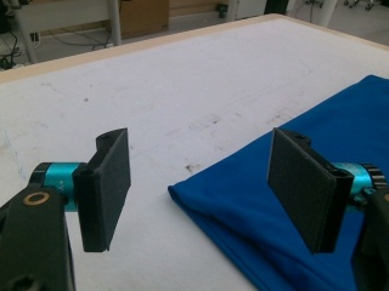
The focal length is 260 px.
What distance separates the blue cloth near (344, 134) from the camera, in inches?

around 11.4 in

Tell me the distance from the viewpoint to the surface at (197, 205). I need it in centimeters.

around 19.5 cm

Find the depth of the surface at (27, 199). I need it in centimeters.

around 6.5 cm

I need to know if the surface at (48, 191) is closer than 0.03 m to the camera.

no

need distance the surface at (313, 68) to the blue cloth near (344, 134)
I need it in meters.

around 0.172 m

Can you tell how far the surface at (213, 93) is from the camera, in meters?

around 0.333 m

